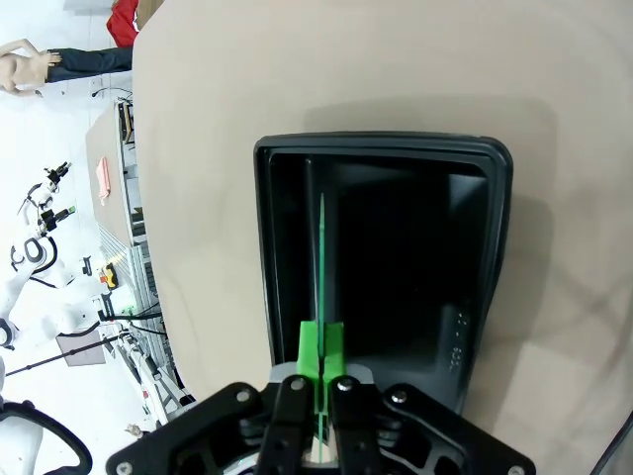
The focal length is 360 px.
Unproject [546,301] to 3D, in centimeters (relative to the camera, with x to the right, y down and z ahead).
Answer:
(9.3, 2.2, 12.2)

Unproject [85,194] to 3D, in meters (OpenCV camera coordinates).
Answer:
(-1.925, -0.437, 2.498)

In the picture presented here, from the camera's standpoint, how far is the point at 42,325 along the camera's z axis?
1.165 metres

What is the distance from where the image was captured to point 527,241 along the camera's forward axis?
0.124m

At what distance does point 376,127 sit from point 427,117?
30mm

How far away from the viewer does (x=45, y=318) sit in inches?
46.56

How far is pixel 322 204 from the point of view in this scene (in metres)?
0.200

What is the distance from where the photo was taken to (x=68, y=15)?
2.012 meters

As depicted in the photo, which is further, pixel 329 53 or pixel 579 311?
pixel 329 53

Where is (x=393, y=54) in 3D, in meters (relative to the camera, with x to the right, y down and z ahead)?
(0.036, -0.090, 0.147)

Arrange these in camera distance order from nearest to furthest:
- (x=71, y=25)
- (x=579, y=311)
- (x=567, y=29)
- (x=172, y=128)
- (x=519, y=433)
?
(x=567, y=29) < (x=579, y=311) < (x=519, y=433) < (x=172, y=128) < (x=71, y=25)

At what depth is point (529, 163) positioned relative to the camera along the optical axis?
11.6cm

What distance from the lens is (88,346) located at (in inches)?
71.85

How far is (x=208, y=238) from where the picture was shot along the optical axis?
337 mm

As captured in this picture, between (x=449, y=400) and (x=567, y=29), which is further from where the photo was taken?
(x=449, y=400)

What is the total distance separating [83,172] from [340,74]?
10.050 feet

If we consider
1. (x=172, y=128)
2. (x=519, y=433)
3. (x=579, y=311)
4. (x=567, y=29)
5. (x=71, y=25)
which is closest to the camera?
(x=567, y=29)

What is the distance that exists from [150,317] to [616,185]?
1583mm

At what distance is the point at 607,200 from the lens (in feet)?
0.313

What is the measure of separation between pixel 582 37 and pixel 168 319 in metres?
0.588

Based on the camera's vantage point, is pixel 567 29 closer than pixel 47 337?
Yes

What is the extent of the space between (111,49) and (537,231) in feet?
9.591

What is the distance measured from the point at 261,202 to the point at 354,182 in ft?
0.179
